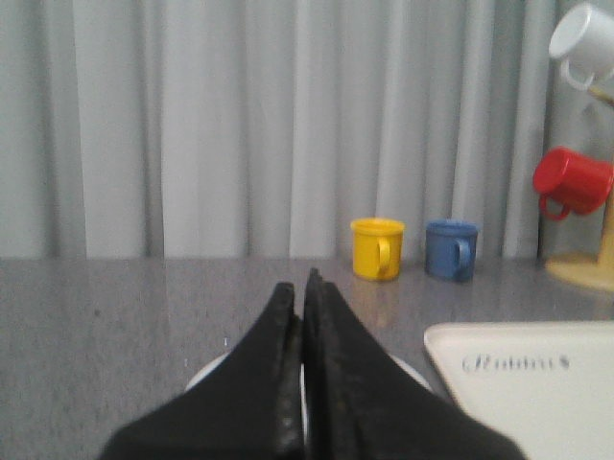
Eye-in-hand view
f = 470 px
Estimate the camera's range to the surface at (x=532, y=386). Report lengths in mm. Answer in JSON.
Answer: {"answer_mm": 380}
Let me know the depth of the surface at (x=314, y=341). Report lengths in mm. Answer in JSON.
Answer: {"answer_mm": 103}
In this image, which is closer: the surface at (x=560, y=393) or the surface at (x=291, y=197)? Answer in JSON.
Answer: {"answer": "surface at (x=560, y=393)"}
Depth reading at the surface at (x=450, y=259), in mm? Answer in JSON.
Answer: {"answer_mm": 648}
